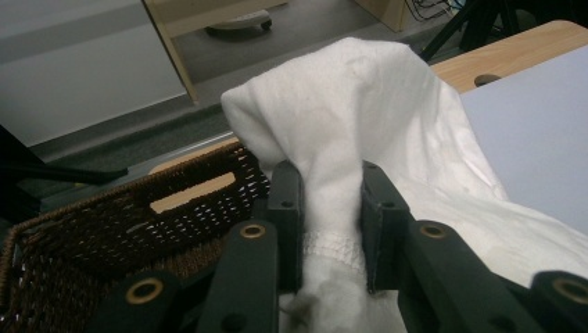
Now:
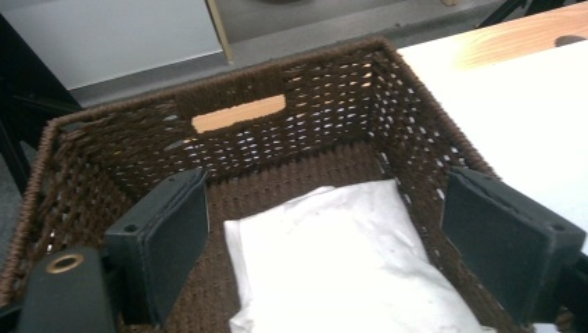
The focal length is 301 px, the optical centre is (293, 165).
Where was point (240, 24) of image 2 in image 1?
[203, 64]
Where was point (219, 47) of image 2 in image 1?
[183, 90]
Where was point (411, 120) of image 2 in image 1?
hidden
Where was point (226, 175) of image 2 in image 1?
[190, 243]
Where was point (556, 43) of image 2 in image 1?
[476, 82]
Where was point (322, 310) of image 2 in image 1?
out of view
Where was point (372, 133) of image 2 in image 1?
hidden
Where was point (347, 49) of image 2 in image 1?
hidden
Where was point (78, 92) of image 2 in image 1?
[40, 147]
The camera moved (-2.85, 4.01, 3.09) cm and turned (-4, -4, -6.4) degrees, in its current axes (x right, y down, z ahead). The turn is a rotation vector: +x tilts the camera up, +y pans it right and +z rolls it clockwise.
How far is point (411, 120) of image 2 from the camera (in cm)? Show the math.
Same point in image 1: hidden, so can't triangulate
Depth by eye: about 22.6 cm
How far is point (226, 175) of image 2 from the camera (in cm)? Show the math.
Same point in image 1: (190, 243)
Lens distortion: small
Without the rotation = (190, 243) rotated by (4, 4, 6.4) degrees = (208, 209)
Shift in y = 209 - 175 = 34 px
Pixels from centre = 209 - 165 = 44 px
Depth = (focal length * move down - pixels from centre * move ahead) / shift = (301 * 4.01 - 44 * 3.09) / 34 = (1207.01 - 135.96) / 34 = 1071.05 / 34 = 31.5 cm
